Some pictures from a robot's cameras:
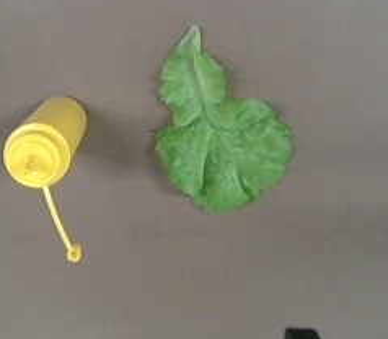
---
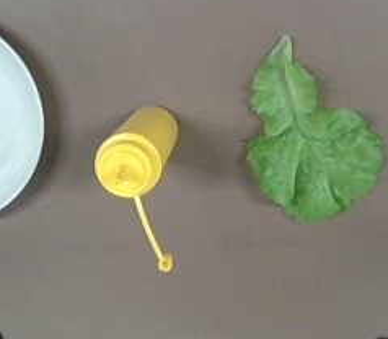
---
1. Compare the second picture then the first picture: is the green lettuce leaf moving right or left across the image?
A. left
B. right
A.
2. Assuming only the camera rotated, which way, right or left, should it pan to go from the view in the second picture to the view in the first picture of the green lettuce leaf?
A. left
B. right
B.
